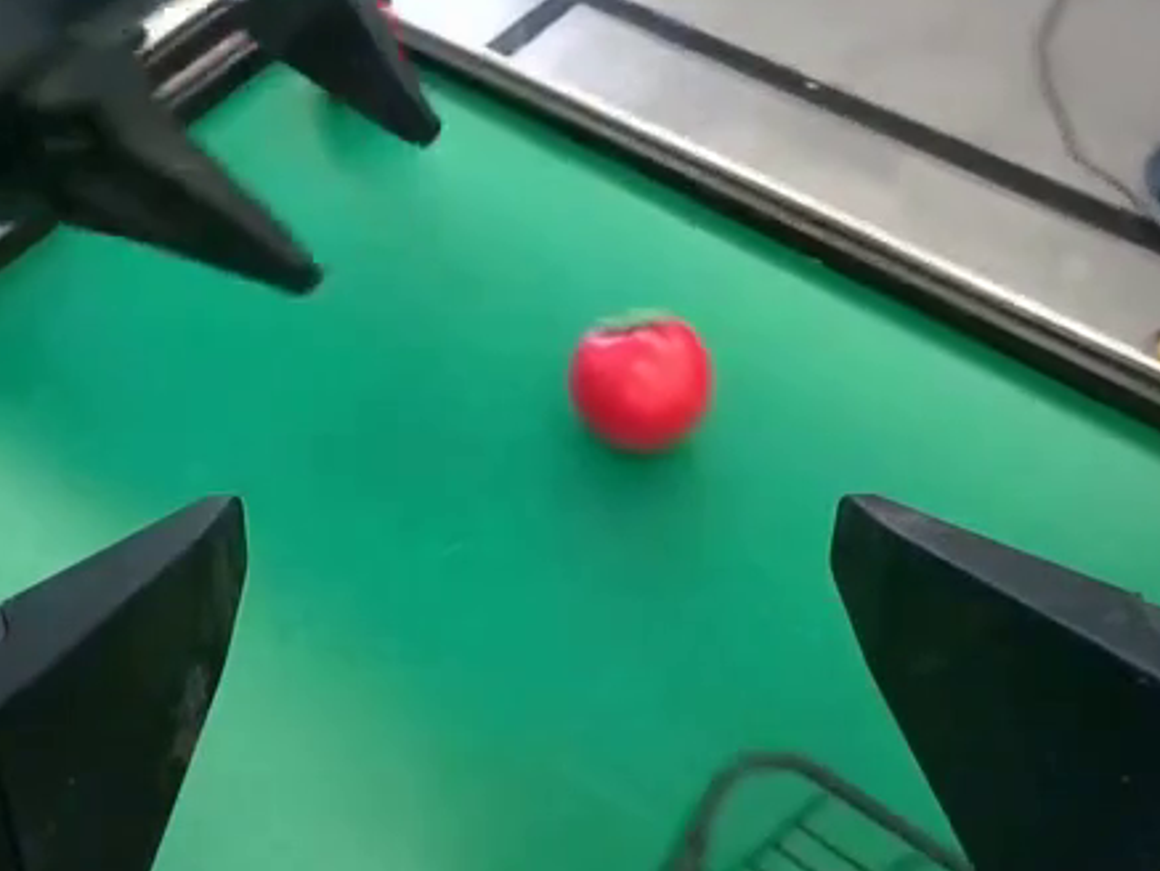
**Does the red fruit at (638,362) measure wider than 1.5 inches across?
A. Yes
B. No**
A.

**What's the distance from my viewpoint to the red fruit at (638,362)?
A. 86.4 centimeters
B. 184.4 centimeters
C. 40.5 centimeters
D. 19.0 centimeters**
C.

